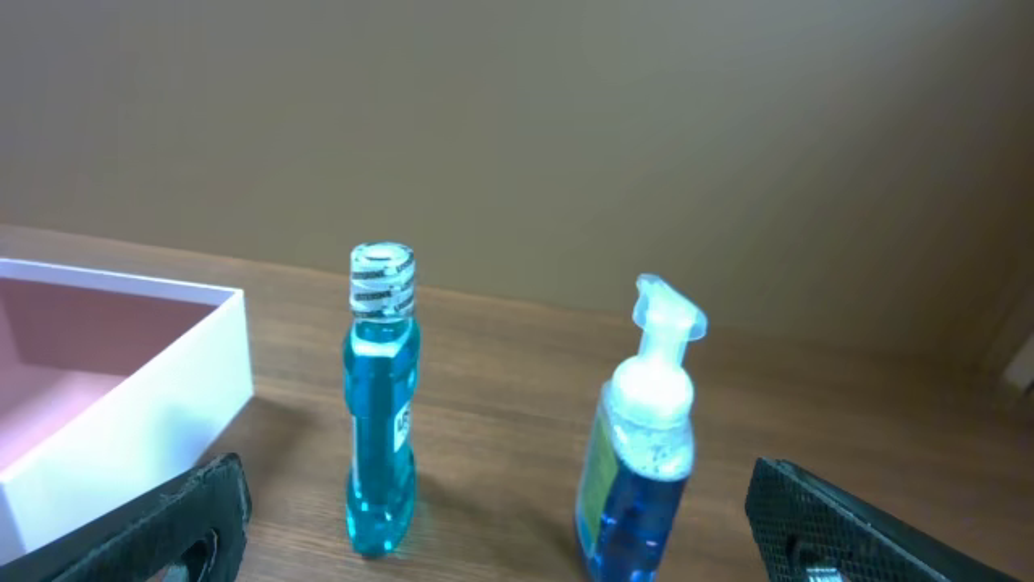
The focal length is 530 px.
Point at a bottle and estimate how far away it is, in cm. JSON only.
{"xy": [637, 471], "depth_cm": 25.4}
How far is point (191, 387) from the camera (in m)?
0.33
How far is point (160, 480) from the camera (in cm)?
30.6
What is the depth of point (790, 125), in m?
0.53
